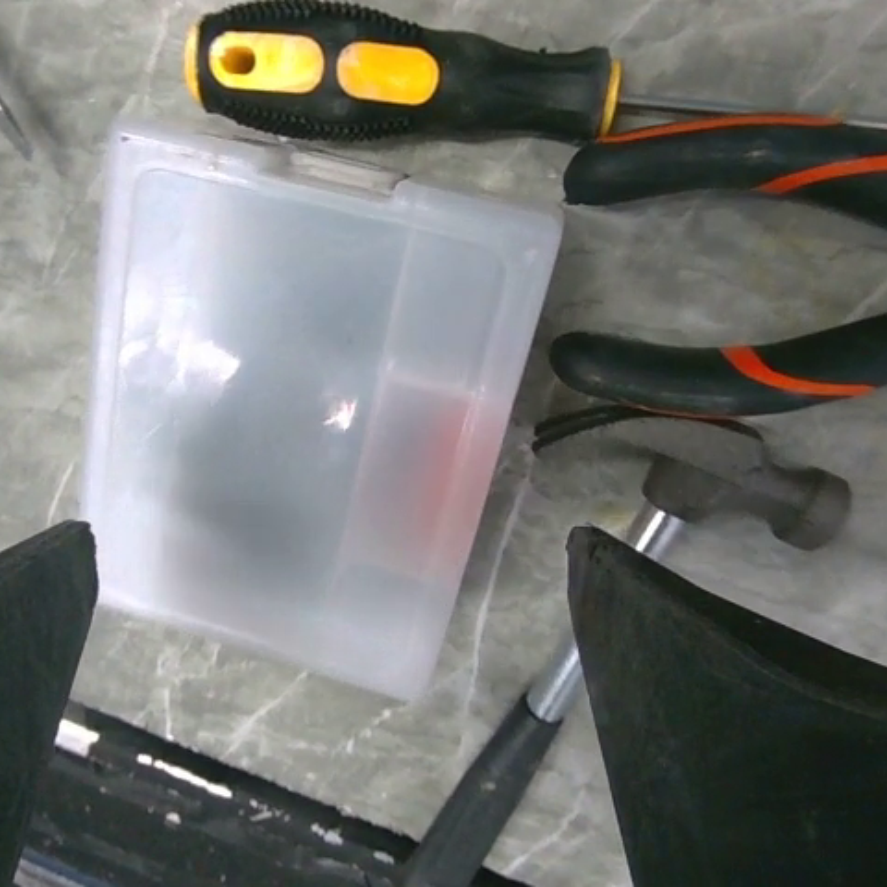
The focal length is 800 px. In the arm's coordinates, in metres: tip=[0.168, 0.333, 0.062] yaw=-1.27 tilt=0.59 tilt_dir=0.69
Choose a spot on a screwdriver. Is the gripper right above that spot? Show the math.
Screwdriver: at (400, 76)
Spot straight below the gripper: (349, 507)
Error right in the image ≈ 0.006 m
Error up in the image ≈ 0.082 m
Image right, in the arm's axes = (cos(yaw), sin(yaw)) = (cos(-1.27), sin(-1.27)) = (0.296, -0.955)
Image up, in the arm's axes = (-sin(yaw), cos(yaw)) = (0.955, 0.296)
Move = error right · image right + error up · image up = 0.006 · (0.296, -0.955) + 0.082 · (0.955, 0.296) = (0.080, 0.019) m
Target = tip + move = (0.168, 0.333) + (0.080, 0.019) = (0.248, 0.352) m
Distance to move = √(0.080² + 0.019²) = 0.082 m
Lined up (within 0.02 m)? 0.082 ≥ 0.02, so no
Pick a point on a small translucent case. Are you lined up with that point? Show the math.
Small translucent case: at (309, 396)
Spot straight below the gripper: (349, 507)
Error right in the image ≈ -0.007 m
Error up in the image ≈ 0.023 m
Image right, in the arm's axes = (cos(yaw), sin(yaw)) = (cos(-1.27), sin(-1.27)) = (0.296, -0.955)
Image up, in the arm's axes = (-sin(yaw), cos(yaw)) = (0.955, 0.296)
Move = error right · image right + error up · image up = -0.007 · (0.296, -0.955) + 0.023 · (0.955, 0.296) = (0.020, 0.013) m
Target = tip + move = (0.168, 0.333) + (0.020, 0.013) = (0.188, 0.346) m
Distance to move = √(0.020² + 0.013²) = 0.024 m
Lined up (within 0.02 m)? 0.024 ≥ 0.02, so no
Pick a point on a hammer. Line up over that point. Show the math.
Hammer: at (690, 509)
Spot straight below the gripper: (349, 507)
Error right in the image ≈ 0.070 m
Error up in the image ≈ -0.005 m
Image right, in the arm's axes = (cos(yaw), sin(yaw)) = (cos(-1.27), sin(-1.27)) = (0.296, -0.955)
Image up, in the arm's axes = (-sin(yaw), cos(yaw)) = (0.955, 0.296)
Move = error right · image right + error up · image up = 0.070 · (0.296, -0.955) + (-0.005) · (0.955, 0.296) = (0.016, -0.068) m
Target = tip + move = (0.168, 0.333) + (0.016, -0.068) = (0.184, 0.265) m
Distance to move = √(0.016² + (-0.068)²) = 0.070 m
Lined up before moving (within 0.02 m)? 0.070 ≥ 0.02, so no
